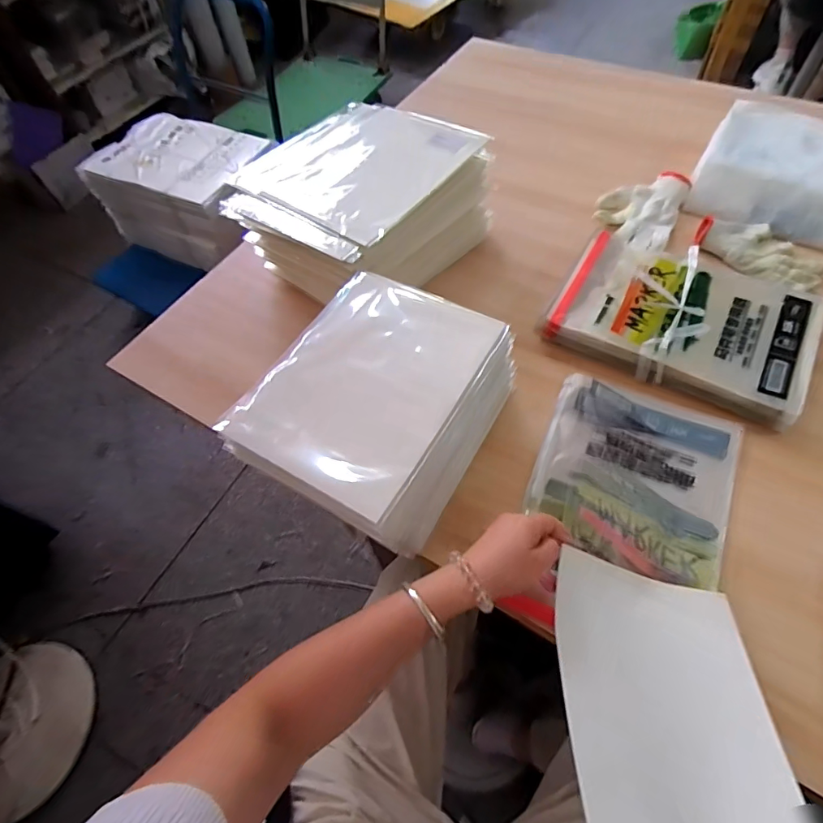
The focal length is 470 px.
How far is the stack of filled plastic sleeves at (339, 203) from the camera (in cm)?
76.7
